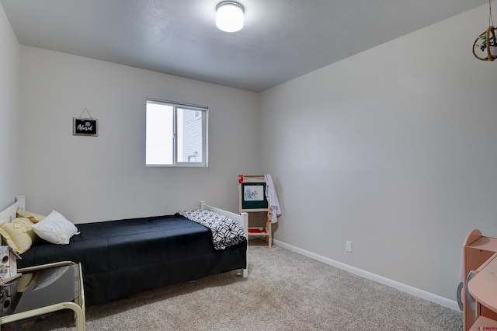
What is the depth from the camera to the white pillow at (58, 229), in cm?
220.9
